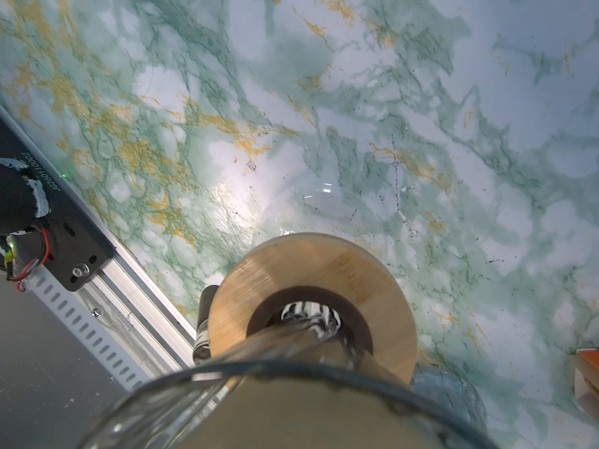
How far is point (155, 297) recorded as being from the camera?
0.275 m

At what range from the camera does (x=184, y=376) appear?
0.078 m

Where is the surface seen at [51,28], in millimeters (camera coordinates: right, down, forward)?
(-218, -161, 219)

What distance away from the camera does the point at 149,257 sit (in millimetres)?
263

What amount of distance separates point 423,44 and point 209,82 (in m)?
0.174

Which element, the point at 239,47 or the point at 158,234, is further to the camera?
the point at 158,234

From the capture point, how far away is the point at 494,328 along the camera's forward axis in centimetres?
23.4

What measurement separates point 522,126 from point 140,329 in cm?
41.0

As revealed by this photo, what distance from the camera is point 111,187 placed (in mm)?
249

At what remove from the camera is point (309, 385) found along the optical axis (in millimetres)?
72

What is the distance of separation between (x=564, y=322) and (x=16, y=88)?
21.43 inches

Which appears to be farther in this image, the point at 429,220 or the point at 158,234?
the point at 158,234

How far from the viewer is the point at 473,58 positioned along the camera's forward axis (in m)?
0.184

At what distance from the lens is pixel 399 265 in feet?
0.757

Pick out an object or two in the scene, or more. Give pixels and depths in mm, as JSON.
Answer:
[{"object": "brown paper coffee filter", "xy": [310, 420], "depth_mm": 61}]

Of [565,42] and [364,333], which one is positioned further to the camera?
[565,42]

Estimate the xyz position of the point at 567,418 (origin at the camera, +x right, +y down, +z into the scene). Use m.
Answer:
(0.265, 0.182, 0.247)

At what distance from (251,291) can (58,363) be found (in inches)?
14.07
